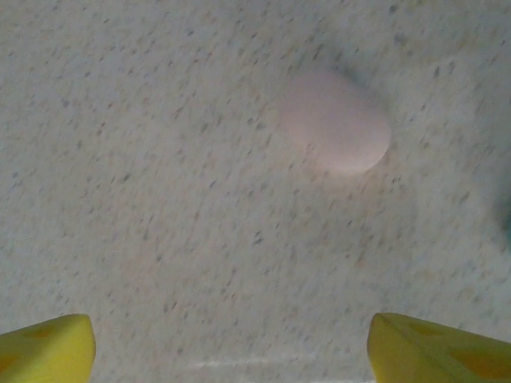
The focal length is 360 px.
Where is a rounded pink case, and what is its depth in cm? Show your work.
Location: (335, 121)
Edge pixels: (292, 78), (377, 163)
Size in pixels = √((377 - 292)² + (163 - 78)²) = 120 px
Actual size ≈ 5.9 cm
Distance from the camera = focal length × actual size / size in pixels = 360 × 5.9 / 120 = 17.7 cm
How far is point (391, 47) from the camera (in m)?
0.183
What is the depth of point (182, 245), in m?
0.241
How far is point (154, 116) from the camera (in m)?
0.237
